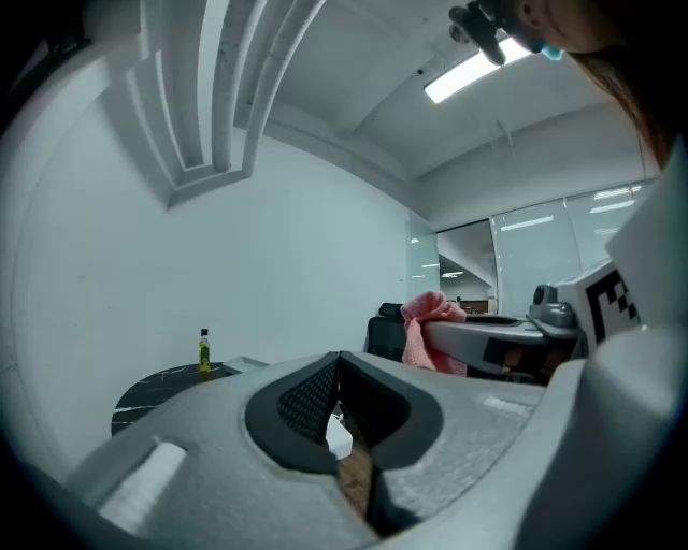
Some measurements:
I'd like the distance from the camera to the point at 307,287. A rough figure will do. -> 1.30 m.
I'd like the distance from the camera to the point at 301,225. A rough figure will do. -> 1.31 m.
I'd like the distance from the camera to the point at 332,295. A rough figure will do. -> 1.41 m.
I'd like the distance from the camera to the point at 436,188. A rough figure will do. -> 2.52 m.
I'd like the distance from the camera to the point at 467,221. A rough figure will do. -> 2.13 m.
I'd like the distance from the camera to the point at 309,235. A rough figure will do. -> 1.34 m.
